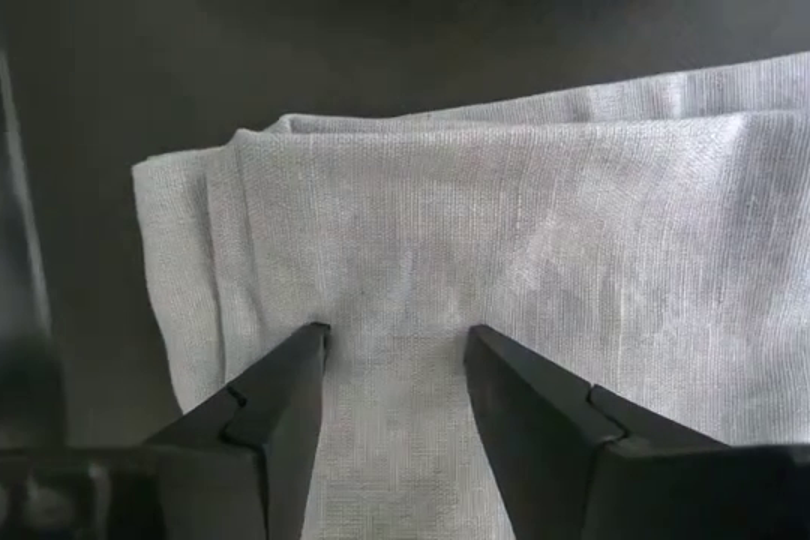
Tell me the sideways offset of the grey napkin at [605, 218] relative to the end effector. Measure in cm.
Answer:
Right by 4.3 cm.
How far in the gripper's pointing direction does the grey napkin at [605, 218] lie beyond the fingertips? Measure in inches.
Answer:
0.3 in.
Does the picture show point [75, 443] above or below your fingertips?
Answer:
Below.
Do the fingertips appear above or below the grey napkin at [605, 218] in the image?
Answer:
Below.
